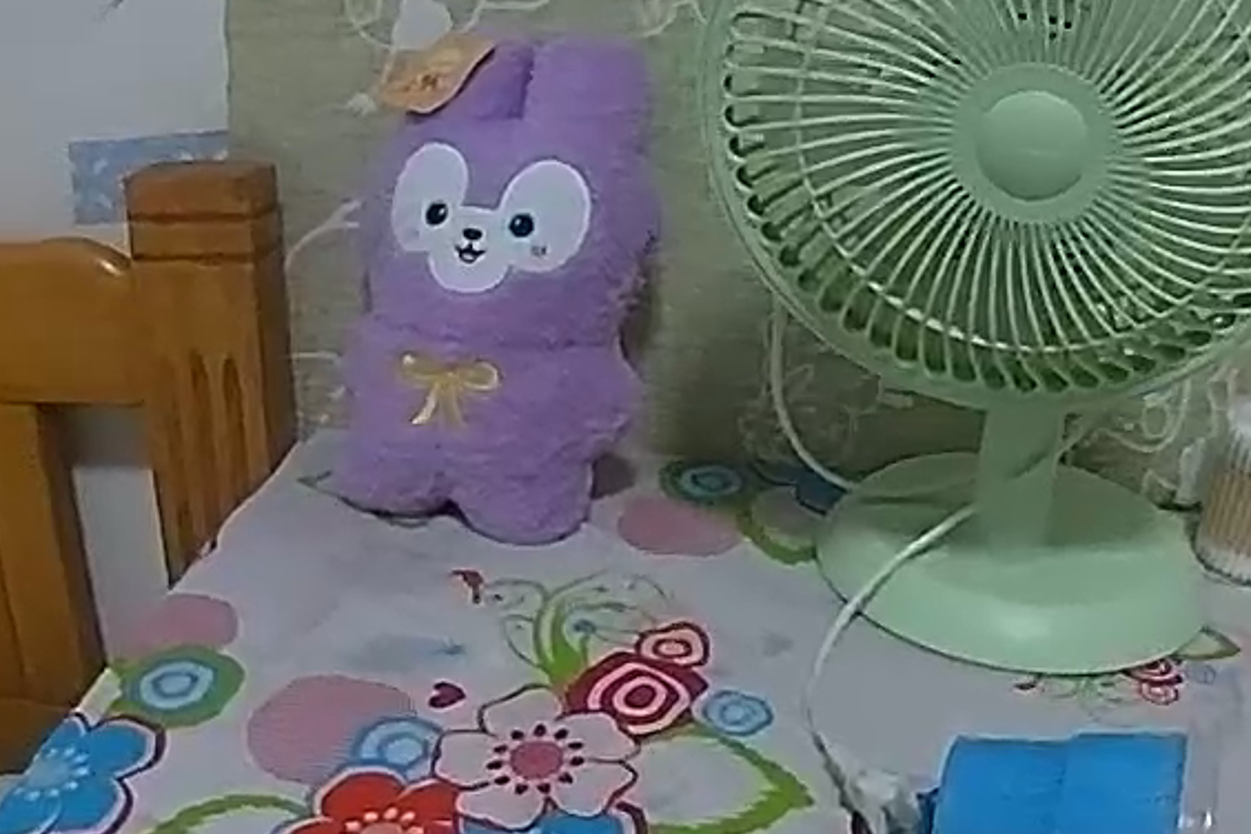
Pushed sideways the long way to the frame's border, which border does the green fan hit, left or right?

left

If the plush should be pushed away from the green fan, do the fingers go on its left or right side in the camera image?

right

